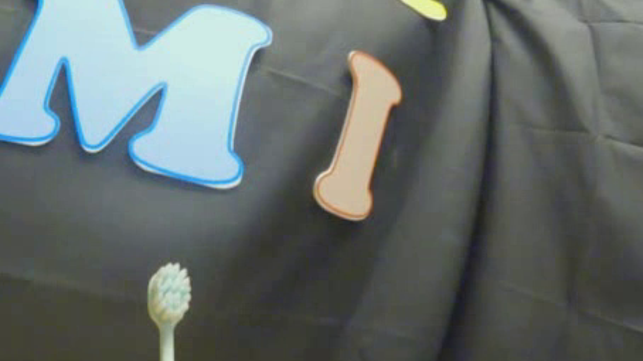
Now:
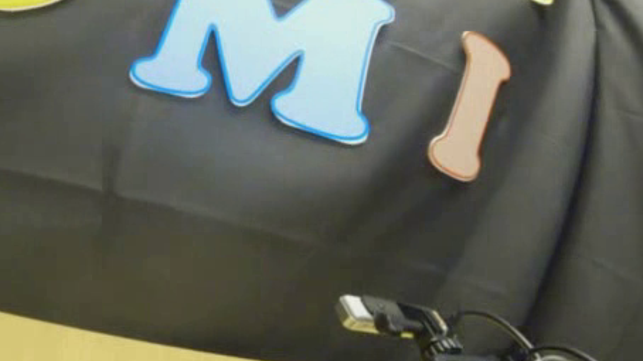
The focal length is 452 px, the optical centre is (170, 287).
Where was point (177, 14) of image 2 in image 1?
[25, 49]
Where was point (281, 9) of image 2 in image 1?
[142, 37]
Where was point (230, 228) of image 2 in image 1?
[86, 295]
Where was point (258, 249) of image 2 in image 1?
[122, 318]
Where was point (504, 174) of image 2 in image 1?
[400, 207]
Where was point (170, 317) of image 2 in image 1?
out of view
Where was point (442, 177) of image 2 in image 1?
[331, 218]
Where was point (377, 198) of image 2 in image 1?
[258, 247]
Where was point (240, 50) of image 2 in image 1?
[93, 86]
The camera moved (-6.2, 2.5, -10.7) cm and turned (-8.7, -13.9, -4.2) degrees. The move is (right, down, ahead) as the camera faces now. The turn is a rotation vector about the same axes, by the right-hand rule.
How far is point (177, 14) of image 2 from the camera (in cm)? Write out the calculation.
Same point in image 1: (25, 49)
Lens distortion: too large to triangulate
Depth by eye ≈ 63.2 cm
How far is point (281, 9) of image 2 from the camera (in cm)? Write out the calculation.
Same point in image 1: (142, 37)
Lens distortion: too large to triangulate
Depth by eye ≈ 64.6 cm
